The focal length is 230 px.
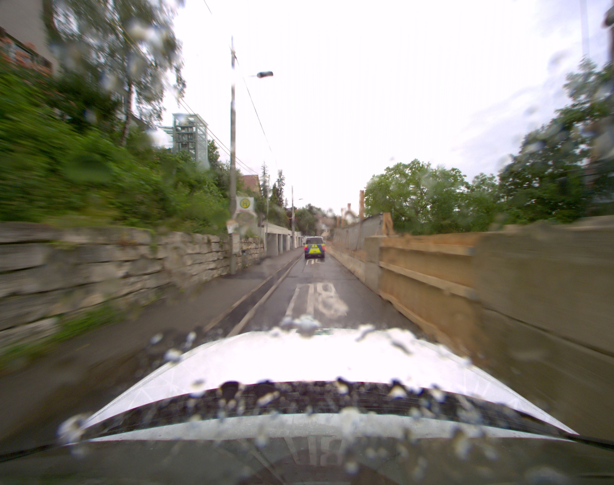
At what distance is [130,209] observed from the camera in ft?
18.8

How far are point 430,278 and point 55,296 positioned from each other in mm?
5595

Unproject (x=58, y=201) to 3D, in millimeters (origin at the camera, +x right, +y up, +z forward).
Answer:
(-4886, 750, 4445)

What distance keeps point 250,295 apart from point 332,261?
10.4m

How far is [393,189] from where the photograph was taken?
2956cm

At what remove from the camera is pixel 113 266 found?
4415 mm

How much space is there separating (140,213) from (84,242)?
2.21m

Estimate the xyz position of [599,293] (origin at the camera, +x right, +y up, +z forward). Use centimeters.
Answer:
(183, -33, 145)

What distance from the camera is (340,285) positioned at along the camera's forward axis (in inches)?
295

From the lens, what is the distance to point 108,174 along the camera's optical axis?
18.2 ft

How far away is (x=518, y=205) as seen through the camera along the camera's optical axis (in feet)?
49.9

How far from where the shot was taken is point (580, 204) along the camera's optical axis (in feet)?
16.1

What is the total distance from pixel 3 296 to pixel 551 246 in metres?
5.81

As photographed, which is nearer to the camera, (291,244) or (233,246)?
(233,246)

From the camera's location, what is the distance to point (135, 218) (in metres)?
5.78

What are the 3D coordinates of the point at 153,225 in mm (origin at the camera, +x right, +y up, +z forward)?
(-4307, 415, 6258)

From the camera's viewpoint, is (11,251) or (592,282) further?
(11,251)

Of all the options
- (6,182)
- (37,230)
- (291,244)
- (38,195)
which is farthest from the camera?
(291,244)

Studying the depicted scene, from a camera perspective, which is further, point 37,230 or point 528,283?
point 37,230

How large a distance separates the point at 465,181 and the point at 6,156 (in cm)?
3300

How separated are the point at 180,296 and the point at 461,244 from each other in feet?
20.2

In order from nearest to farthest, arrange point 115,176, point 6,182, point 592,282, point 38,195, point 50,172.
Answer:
point 592,282 < point 6,182 < point 38,195 < point 50,172 < point 115,176

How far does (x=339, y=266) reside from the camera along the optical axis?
13.1 m
